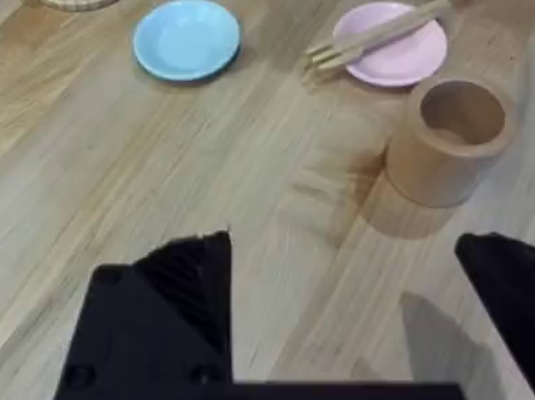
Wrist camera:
| the wooden stand @ (442, 159) max extent | 8 centimetres |
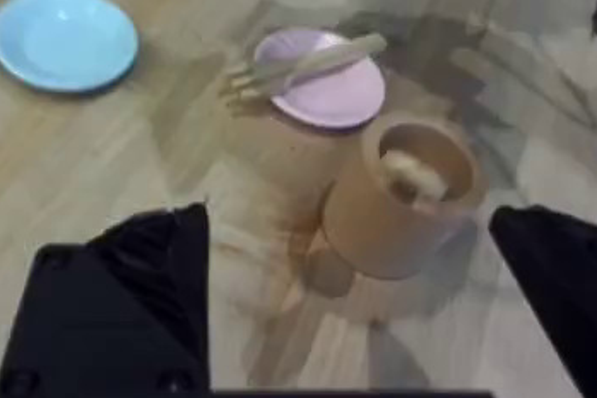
| the tan container @ (389, 228) max extent | 8 centimetres |
